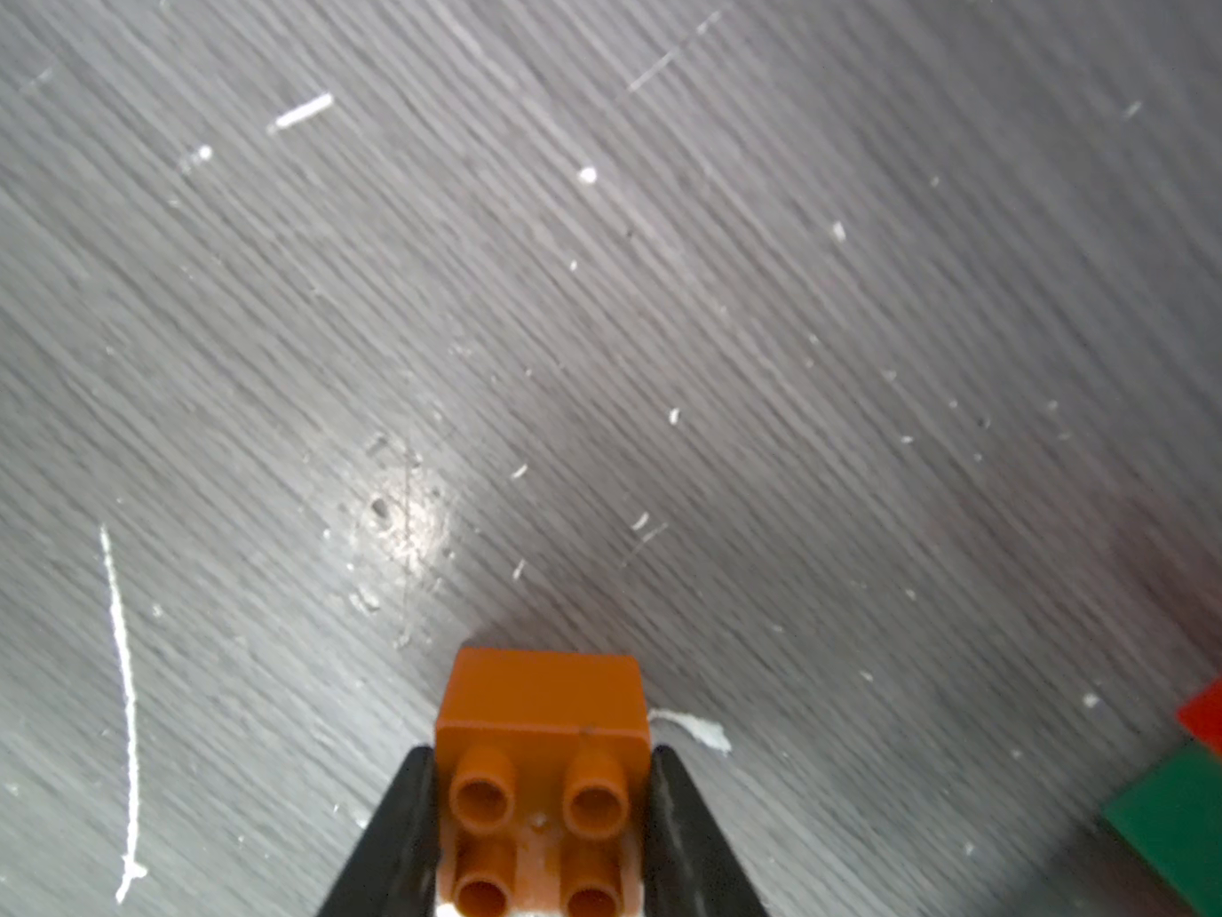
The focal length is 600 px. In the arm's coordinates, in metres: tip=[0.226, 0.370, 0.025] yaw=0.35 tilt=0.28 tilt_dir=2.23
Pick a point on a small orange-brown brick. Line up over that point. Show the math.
Small orange-brown brick: at (545, 706)
Where the gripper would land: (551, 774)
Error right in the image ≈ 0.000 m
Error up in the image ≈ 0.015 m
Image right, in the arm's axes = (cos(yaw), sin(yaw)) = (cos(0.35), sin(0.35)) = (0.939, 0.343)
Image up, in the arm's axes = (-sin(yaw), cos(yaw)) = (-0.343, 0.939)
Move = error right × image right + error up × image up = 0.000 × (0.939, 0.343) + 0.015 × (-0.343, 0.939) = (-0.005, 0.014) m
Target = tip + move = (0.226, 0.370) + (-0.005, 0.014) = (0.221, 0.384) m
Length of the move = √((-0.005)² + 0.014²) = 0.015 m
Lined up before the move (within 0.02 m)? 0.015 < 0.02, so yes
